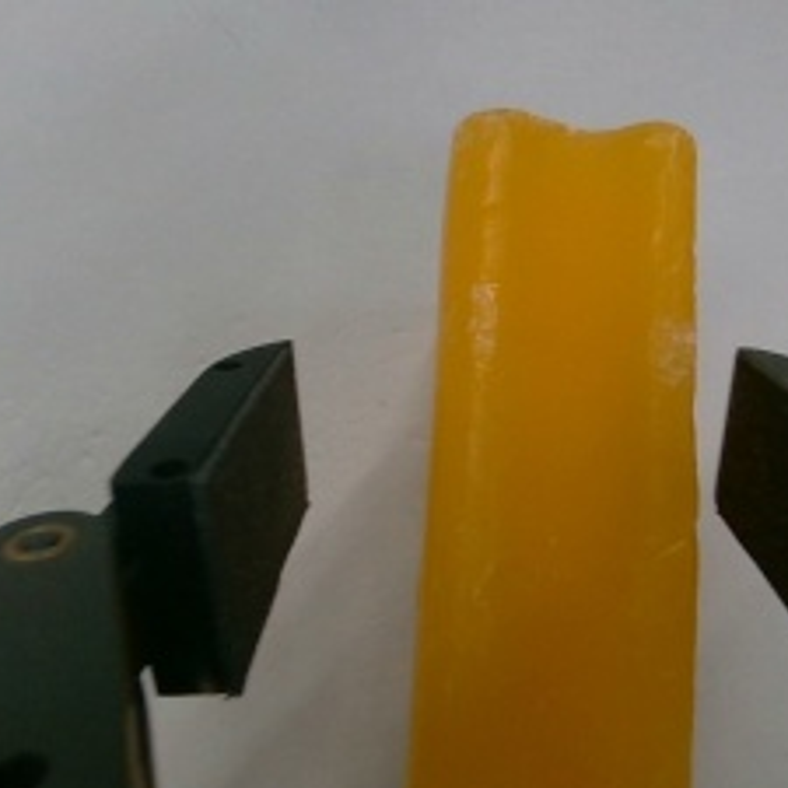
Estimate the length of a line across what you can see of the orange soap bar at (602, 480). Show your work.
Actual size ≈ 3.0 cm
Endpoints: (433, 475), (696, 484)
Size in the image = sqrt((696 - 433)^2 + (484 - 475)^2) = 263 px
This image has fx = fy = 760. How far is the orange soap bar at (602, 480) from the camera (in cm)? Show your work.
Depth = focal length * actual size / size in the image = 760 * 3.0 / 263 = 8.7 cm
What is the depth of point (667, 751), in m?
0.084
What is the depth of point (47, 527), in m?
0.075
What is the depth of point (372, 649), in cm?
13.9
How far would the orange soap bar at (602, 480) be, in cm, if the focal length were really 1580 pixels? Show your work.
Depth = focal length * actual size / size in the image = 1580 * 3.0 / 263 = 18.0 cm
